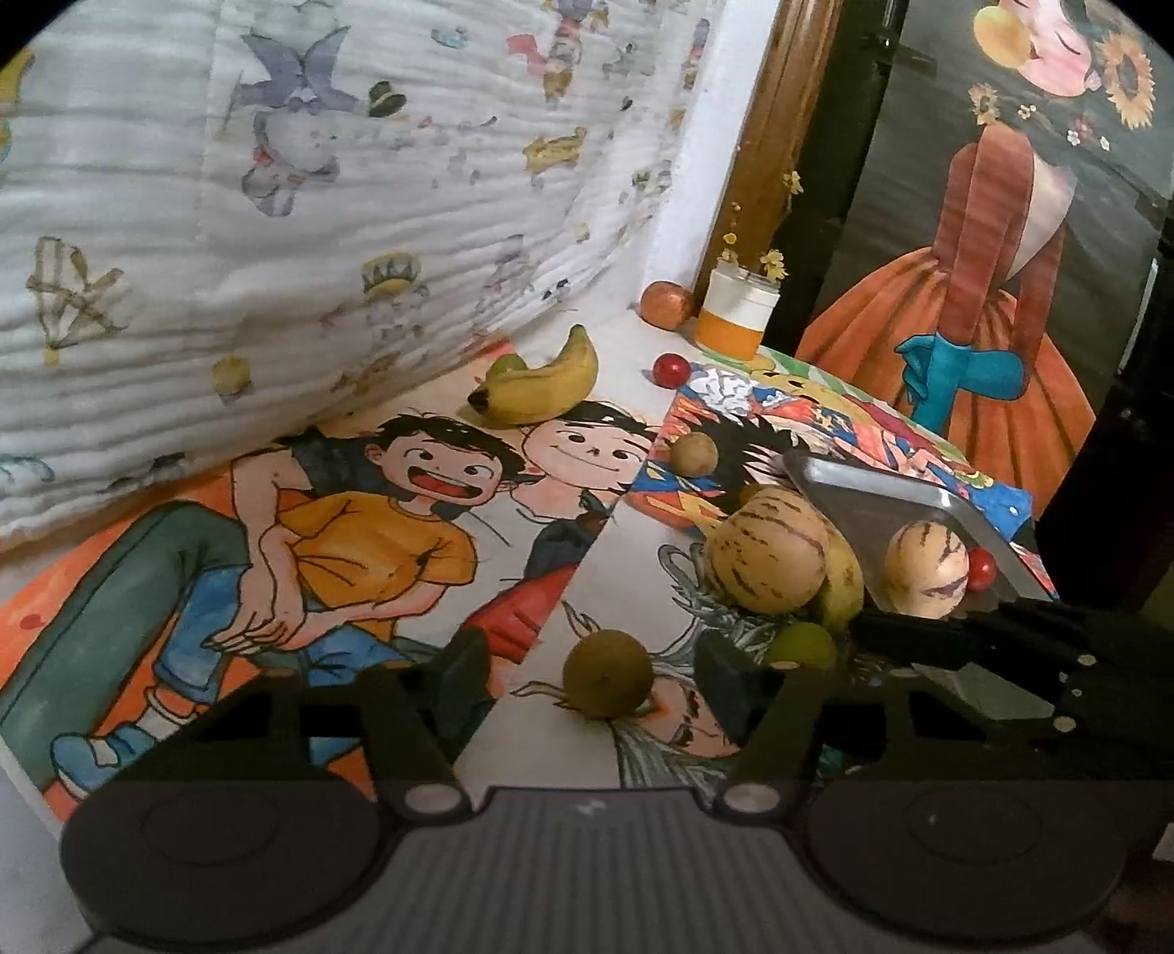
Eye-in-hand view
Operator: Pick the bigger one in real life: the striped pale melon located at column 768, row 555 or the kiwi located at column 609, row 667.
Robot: The striped pale melon
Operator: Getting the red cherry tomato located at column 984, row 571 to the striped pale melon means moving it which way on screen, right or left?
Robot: Left
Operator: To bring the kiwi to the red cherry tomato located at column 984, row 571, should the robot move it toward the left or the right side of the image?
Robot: Right
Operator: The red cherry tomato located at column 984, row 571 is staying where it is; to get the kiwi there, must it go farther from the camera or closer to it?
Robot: Farther
